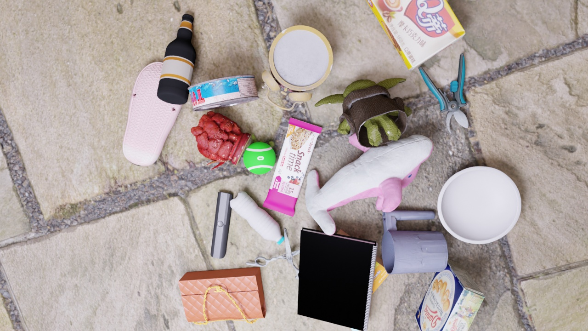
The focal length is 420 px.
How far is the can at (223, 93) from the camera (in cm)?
81.1
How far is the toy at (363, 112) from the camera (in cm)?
77.4
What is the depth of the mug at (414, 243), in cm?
82.0
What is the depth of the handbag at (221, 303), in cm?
91.2
